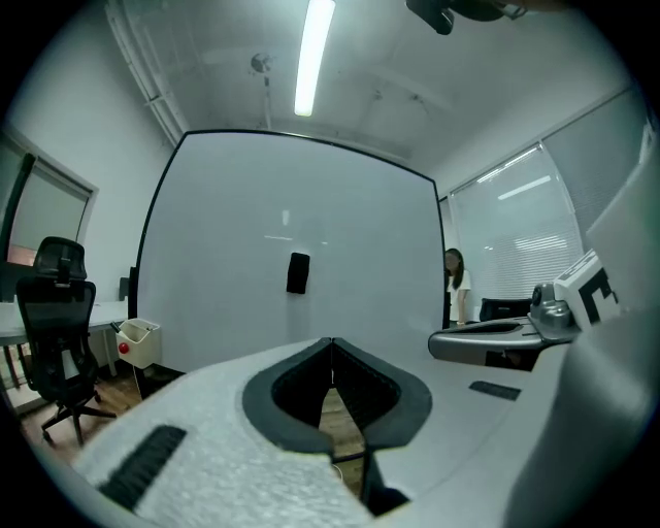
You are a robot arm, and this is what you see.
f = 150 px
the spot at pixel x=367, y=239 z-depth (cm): 52.0
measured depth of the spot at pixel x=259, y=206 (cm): 43.8
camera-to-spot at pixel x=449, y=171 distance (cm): 173.8
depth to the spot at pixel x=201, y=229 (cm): 38.3
